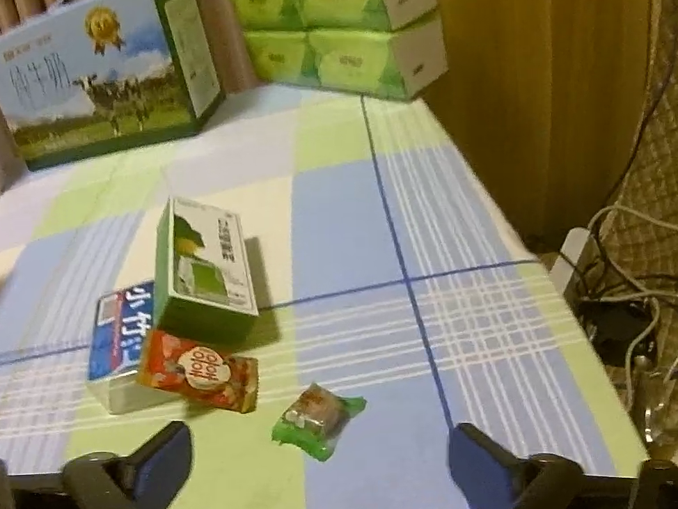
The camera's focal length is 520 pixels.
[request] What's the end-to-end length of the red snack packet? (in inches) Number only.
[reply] 2.7
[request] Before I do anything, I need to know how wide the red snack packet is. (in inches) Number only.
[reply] 1.2
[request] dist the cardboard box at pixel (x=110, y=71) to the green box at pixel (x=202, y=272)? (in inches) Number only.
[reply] 14.8
